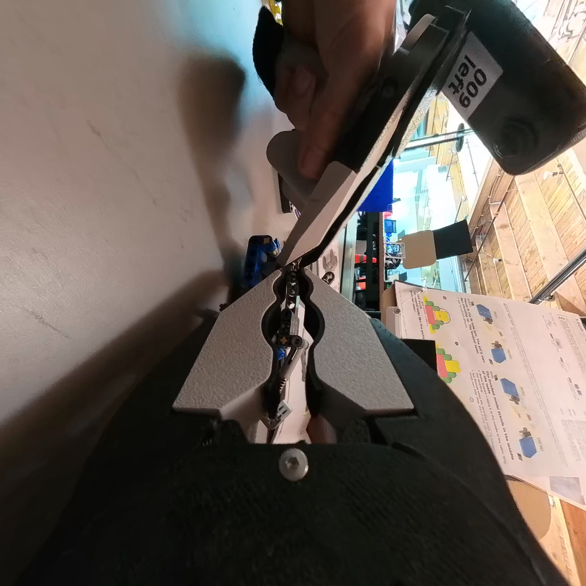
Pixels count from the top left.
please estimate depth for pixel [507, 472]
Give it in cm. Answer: 33.7 cm
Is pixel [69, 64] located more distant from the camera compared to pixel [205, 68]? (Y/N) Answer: N
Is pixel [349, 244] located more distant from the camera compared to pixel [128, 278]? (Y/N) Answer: Y
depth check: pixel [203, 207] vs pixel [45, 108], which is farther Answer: Pixel [203, 207]
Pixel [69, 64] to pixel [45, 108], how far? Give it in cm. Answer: 1.9 cm
